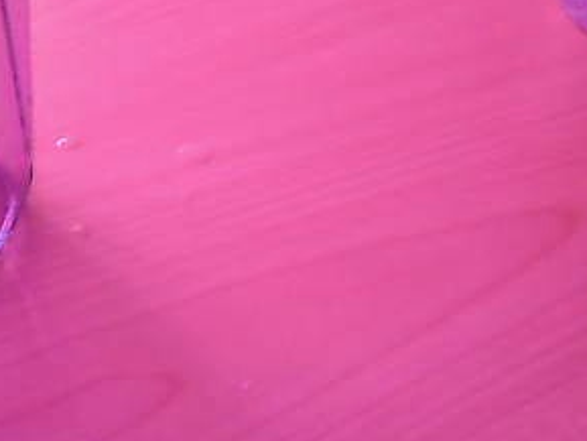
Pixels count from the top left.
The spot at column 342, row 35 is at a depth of 36.2 centimeters.
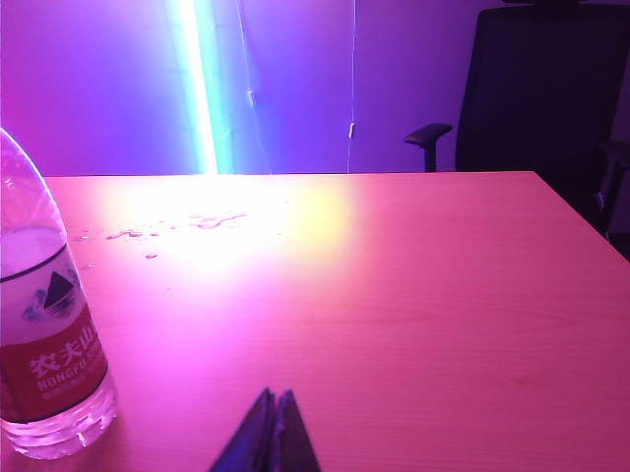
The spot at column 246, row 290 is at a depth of 43.7 centimeters.
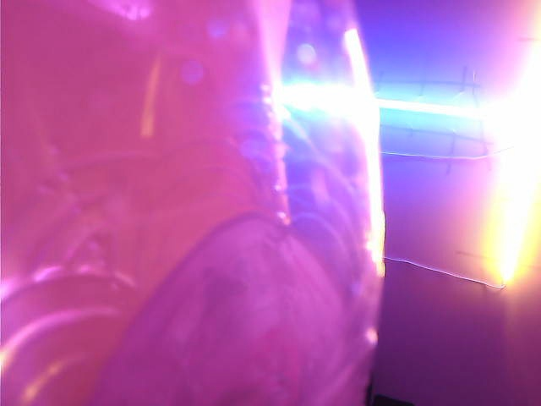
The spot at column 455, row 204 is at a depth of 145.7 centimeters.
